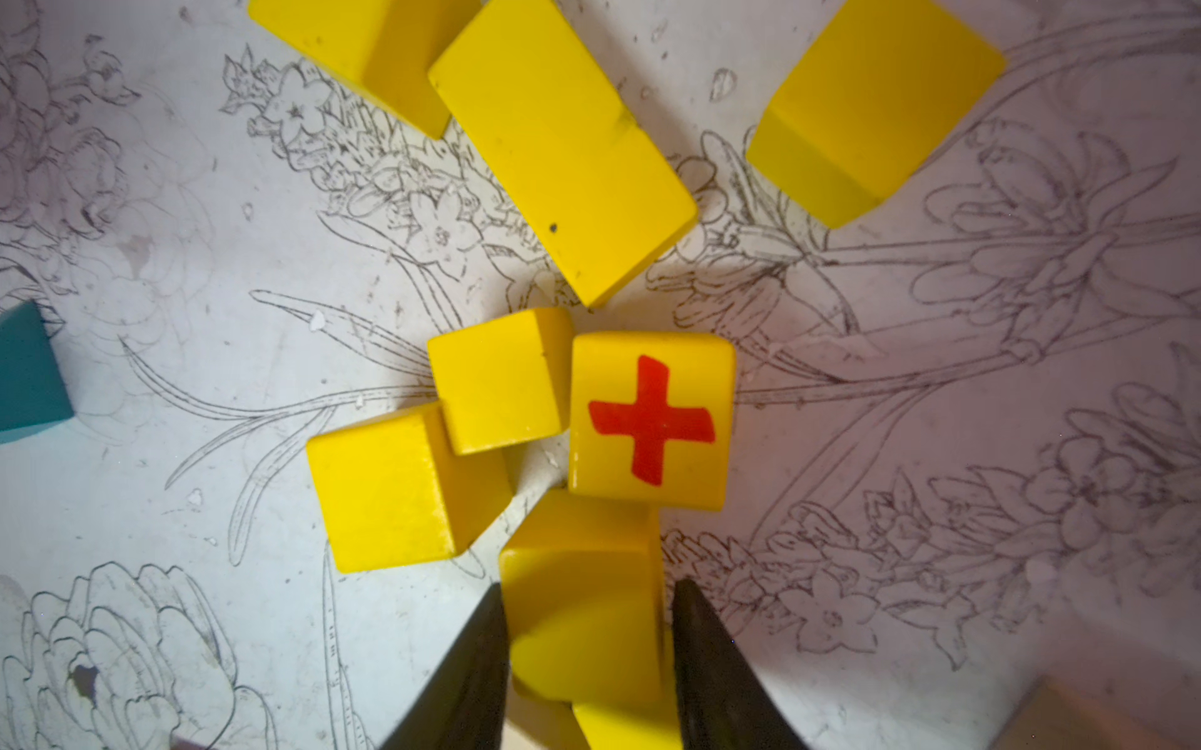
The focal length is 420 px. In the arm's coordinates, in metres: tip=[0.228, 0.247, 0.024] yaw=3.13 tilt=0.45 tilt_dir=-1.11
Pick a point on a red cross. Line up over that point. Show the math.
Red cross: at (651, 418)
Spot straight below the gripper: (591, 608)
Offset right in the image ≈ 0.014 m
Offset up in the image ≈ 0.043 m
Image right, in the arm's axes = (cos(yaw), sin(yaw)) = (cos(3.13), sin(3.13)) = (-1.000, 0.012)
Image up, in the arm's axes = (-sin(yaw), cos(yaw)) = (-0.012, -1.000)
Move = offset right * image right + offset up * image up = 0.014 * (-1.000, 0.012) + 0.043 * (-0.012, -1.000) = (-0.015, -0.043) m
Target = tip + move = (0.228, 0.247) + (-0.015, -0.043) = (0.213, 0.204) m
Distance to move = sqrt((-0.015)^2 + (-0.043)^2) = 0.046 m
Already lined up (within 0.02 m)? 0.046 >= 0.02, so no
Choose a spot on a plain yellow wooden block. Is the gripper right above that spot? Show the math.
Plain yellow wooden block: at (578, 557)
Spot straight below the gripper: (591, 608)
Offset right in the image ≈ 0.000 m
Offset up in the image ≈ 0.018 m
Image right, in the arm's axes = (cos(yaw), sin(yaw)) = (cos(3.13), sin(3.13)) = (-1.000, 0.012)
Image up, in the arm's axes = (-sin(yaw), cos(yaw)) = (-0.012, -1.000)
Move = offset right * image right + offset up * image up = 0.000 * (-1.000, 0.012) + 0.018 * (-0.012, -1.000) = (0.000, -0.018) m
Target = tip + move = (0.228, 0.247) + (0.000, -0.018) = (0.228, 0.229) m
Distance to move = sqrt(0.000^2 + (-0.018)^2) = 0.018 m
Lined up (within 0.02 m)? 0.018 < 0.02, so yes
